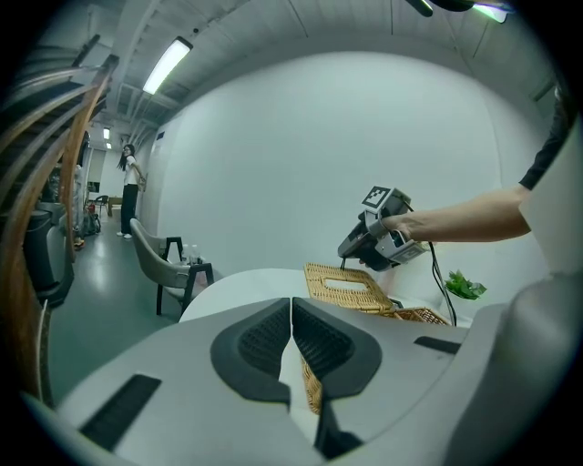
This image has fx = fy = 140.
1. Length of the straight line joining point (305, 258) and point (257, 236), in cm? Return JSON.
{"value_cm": 31.5}
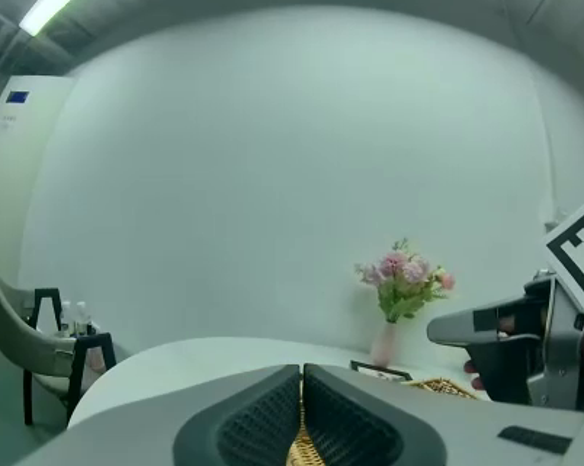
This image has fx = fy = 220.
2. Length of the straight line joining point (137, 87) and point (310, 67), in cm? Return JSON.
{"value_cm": 96.3}
